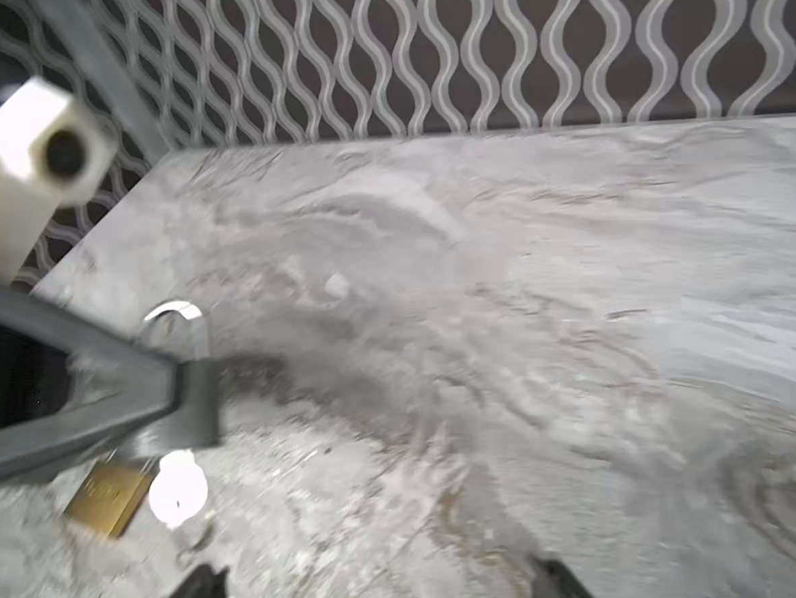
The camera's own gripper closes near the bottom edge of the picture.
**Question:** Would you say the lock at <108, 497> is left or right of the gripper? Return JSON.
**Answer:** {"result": "left"}

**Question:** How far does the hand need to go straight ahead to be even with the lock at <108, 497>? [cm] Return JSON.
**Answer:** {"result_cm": 18.9}

